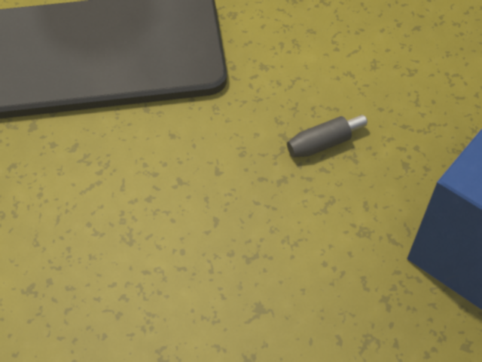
What distance is there between the plug at (324, 136) and the surface at (147, 85)? Reply in plain English.
Estimated: 0.089 meters.
how far away is the surface at (392, 114) from the surface at (378, 357)
Reply in plain English.
The distance is about 0.122 meters.
What's the distance from my viewpoint to the plug at (324, 136)? Reply in plain English.
The plug at (324, 136) sits about 0.313 meters away.
Estimate the true distance between the surface at (435, 207) and the surface at (374, 148). Reply in plain English.
About 0.076 meters apart.
Now find how far the surface at (467, 173) is from the surface at (300, 160). Reply in plain English.
Roughly 0.093 meters.
